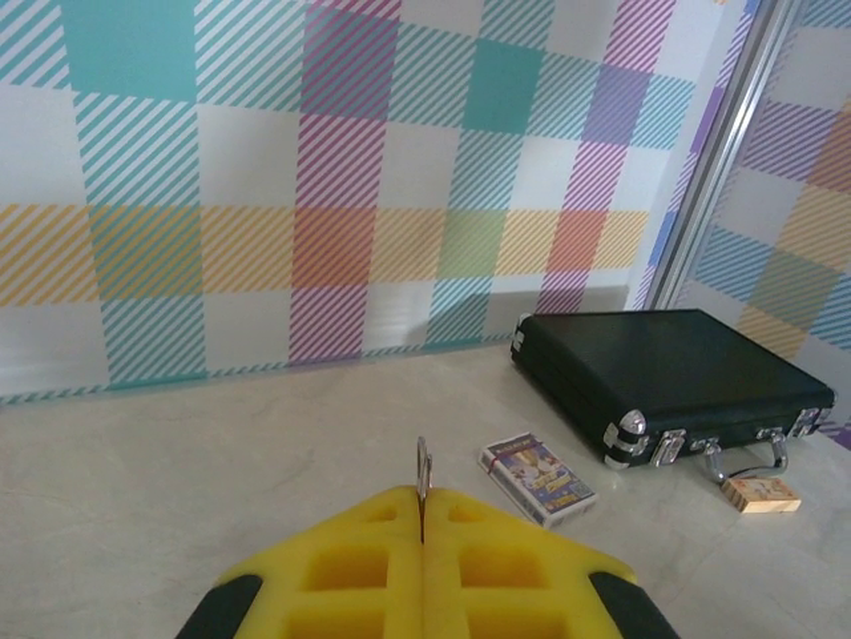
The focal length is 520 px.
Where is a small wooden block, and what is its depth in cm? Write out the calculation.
Position in the image: (754, 493)
Endpoints: (726, 495), (797, 495)
Span in pixels = 797 - 726 = 71 px
True span ≈ 6.5 cm
Depth = focal length · true span / span in pixels = 520 · 6.5 / 71 = 47.6 cm
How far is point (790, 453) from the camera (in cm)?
55.8
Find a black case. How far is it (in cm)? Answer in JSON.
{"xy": [657, 385], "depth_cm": 50.8}
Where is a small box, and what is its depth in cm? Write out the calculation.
Position in the image: (545, 489)
Endpoints: (495, 442), (572, 515)
Span in pixels = √((572 - 495)² + (515 - 442)²) = 106 px
True span ≈ 8.9 cm
Depth = focal length · true span / span in pixels = 520 · 8.9 / 106 = 43.7 cm
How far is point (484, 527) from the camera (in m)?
0.075
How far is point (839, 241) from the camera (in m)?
0.644
